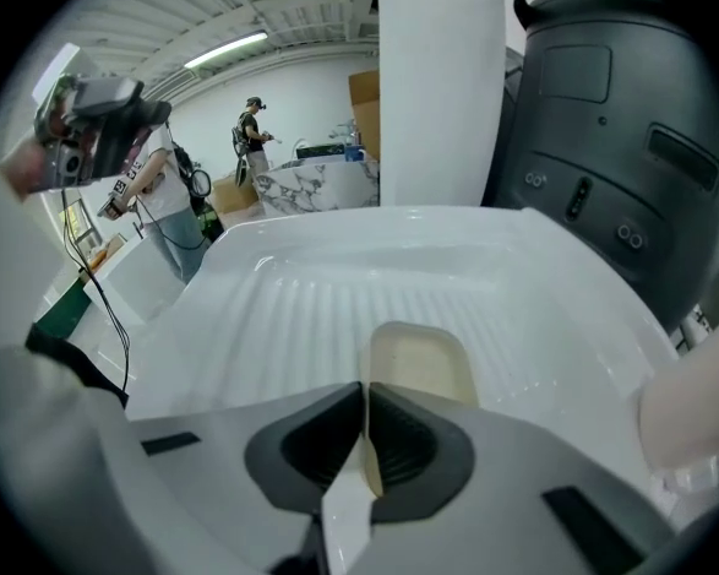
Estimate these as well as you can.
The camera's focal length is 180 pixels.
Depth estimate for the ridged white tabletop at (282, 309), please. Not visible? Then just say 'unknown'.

16.4 cm

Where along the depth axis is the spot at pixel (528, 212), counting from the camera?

22.1 cm

